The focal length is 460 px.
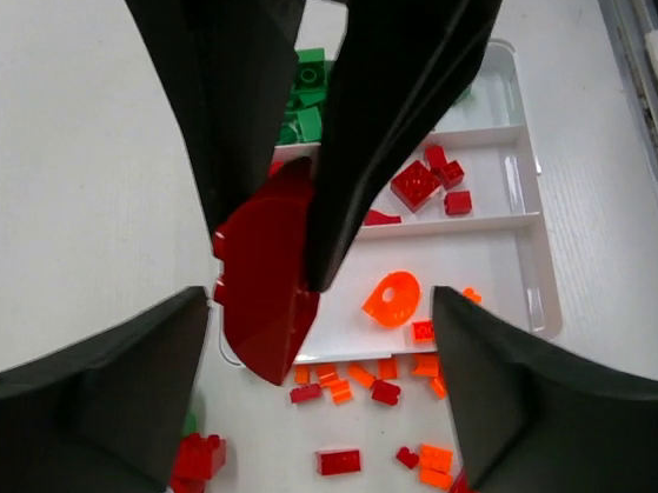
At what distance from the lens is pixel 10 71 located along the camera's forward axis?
51.0cm

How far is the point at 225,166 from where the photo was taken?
0.112 meters

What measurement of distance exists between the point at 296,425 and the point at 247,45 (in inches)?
13.10

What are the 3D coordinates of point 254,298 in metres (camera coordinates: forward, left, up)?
(0.124, 0.020, -0.014)

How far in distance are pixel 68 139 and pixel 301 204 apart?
466 millimetres

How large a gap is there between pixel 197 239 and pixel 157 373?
0.334 m

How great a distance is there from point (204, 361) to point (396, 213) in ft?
0.695

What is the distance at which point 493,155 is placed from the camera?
1.360 feet

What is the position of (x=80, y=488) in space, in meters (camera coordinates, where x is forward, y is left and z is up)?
(0.077, 0.042, -0.041)

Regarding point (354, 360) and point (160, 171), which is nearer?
point (354, 360)

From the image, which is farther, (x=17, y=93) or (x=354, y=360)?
(x=17, y=93)

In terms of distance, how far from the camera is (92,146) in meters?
0.471

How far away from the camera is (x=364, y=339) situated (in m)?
0.384

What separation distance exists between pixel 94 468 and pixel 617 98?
0.494 meters

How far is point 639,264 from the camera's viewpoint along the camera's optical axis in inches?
14.96

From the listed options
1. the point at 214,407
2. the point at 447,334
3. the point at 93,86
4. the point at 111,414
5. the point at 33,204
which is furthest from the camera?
the point at 93,86

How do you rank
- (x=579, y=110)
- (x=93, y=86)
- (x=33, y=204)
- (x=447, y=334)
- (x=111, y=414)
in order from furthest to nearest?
(x=93, y=86) → (x=33, y=204) → (x=579, y=110) → (x=447, y=334) → (x=111, y=414)

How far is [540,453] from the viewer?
70 mm

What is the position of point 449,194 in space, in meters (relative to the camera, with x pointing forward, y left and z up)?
(0.396, -0.103, 0.045)

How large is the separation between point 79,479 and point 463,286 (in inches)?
13.68

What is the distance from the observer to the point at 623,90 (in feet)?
1.390

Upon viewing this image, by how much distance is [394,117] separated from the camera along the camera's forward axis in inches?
3.41

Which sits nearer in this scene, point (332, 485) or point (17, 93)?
point (332, 485)
